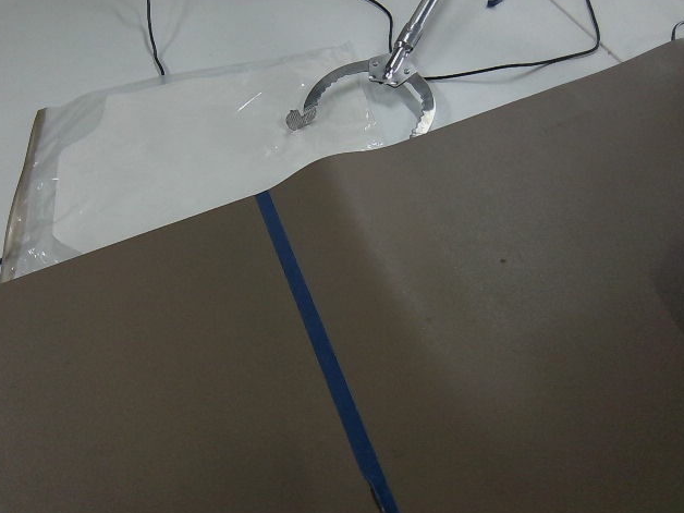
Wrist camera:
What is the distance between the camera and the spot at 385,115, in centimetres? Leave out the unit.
52.9

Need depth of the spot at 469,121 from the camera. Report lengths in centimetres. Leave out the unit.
37.1

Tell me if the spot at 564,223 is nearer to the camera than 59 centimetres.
Yep

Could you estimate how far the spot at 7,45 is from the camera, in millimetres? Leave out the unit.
657

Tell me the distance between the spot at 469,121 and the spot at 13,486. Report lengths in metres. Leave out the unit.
0.362

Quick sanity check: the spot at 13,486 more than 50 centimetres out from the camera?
Nope

